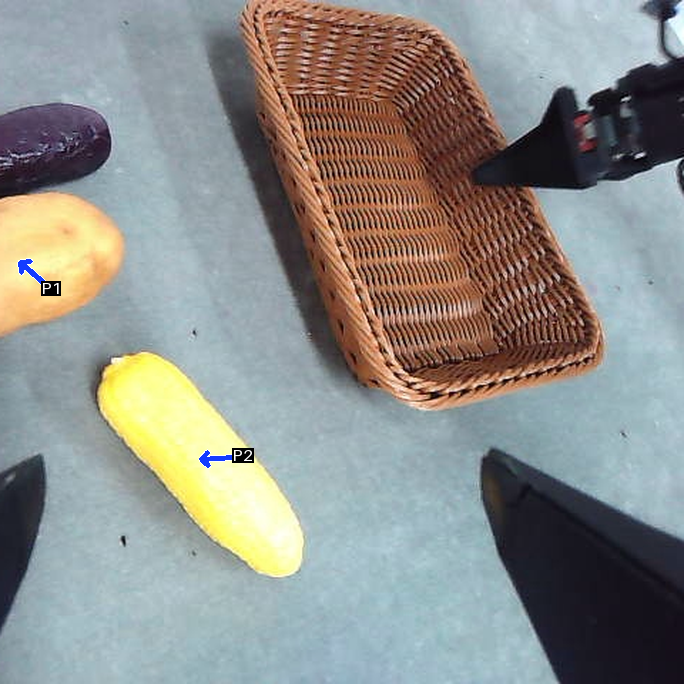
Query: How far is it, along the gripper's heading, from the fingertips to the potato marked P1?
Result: About 170 mm.
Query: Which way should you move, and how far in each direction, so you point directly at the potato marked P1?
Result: 110 mm left, 4 mm up.
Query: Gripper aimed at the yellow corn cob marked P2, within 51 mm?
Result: No.
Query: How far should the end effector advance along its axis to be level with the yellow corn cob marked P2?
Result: About 150 mm.
